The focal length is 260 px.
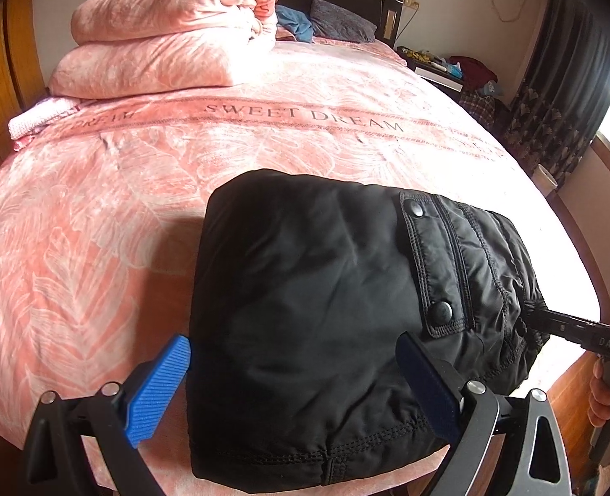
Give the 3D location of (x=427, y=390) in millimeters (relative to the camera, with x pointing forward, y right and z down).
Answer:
(75, 45, 50)

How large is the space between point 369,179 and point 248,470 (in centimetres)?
36.6

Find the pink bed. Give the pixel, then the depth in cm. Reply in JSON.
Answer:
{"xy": [82, 225], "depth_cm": 24.2}

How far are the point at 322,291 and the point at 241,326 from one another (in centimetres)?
5.0

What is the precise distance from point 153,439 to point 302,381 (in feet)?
0.498

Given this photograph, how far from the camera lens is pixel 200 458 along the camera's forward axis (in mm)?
99

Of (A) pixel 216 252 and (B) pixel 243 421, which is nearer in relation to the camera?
(B) pixel 243 421

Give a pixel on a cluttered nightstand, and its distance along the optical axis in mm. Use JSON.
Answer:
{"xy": [452, 66], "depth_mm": 1330}

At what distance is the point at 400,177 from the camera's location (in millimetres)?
379

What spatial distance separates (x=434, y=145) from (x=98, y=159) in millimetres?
662

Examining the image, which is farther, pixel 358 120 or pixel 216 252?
pixel 358 120

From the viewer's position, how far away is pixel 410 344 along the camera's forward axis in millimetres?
92

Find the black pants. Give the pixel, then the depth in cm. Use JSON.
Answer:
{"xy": [314, 293], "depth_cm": 14.4}

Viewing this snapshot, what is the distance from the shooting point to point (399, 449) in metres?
0.102

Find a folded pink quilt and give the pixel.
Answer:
(166, 40)

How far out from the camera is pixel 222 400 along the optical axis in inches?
4.52

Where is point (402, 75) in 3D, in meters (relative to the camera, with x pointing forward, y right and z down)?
(0.876, 0.432, -0.752)

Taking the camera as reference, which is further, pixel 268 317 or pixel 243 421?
pixel 268 317

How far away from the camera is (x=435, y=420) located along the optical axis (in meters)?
0.064

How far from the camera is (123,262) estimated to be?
0.226m

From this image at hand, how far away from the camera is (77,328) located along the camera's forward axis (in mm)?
174
